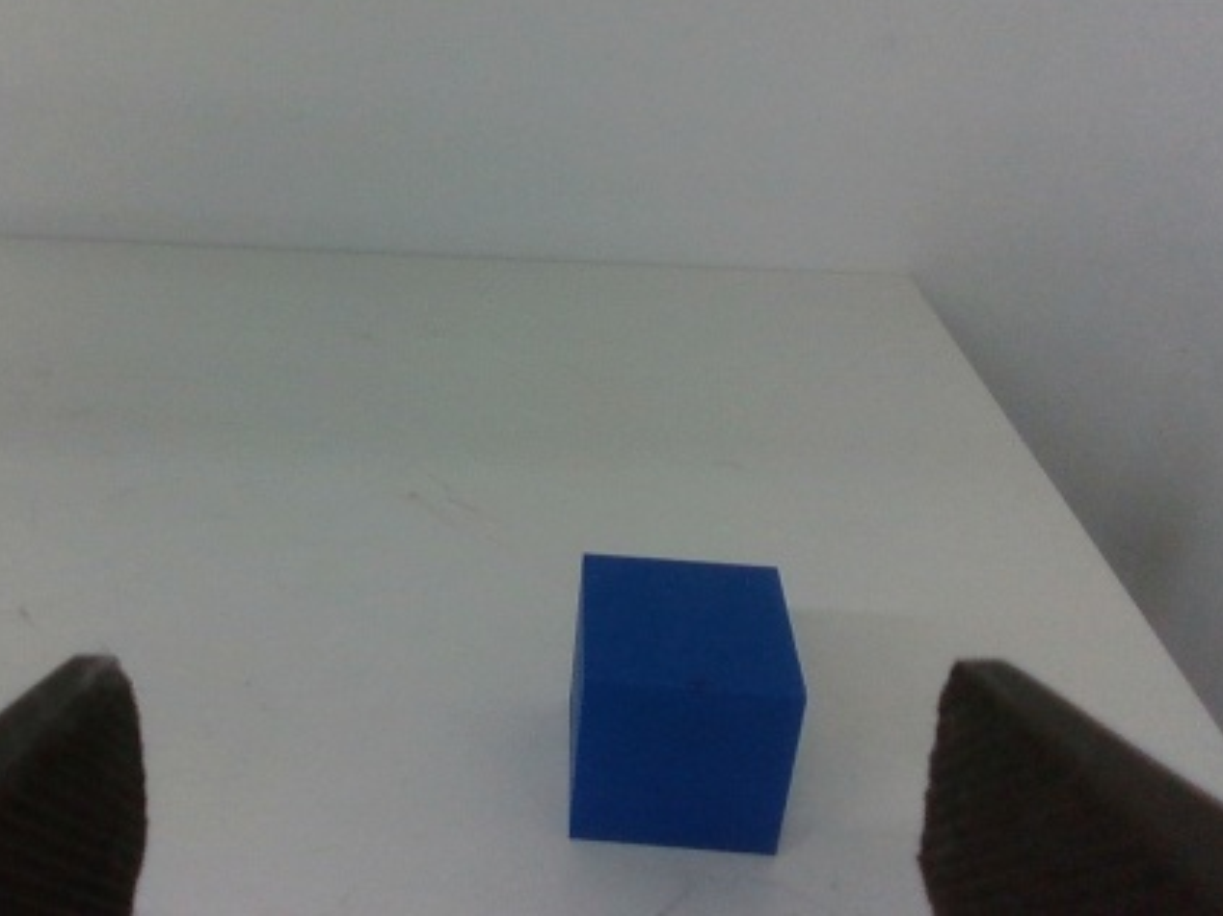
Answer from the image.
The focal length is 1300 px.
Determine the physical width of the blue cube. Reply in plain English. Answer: It's about 51 millimeters across.
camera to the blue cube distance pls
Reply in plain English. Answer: It's roughly 286 millimeters from the lens.
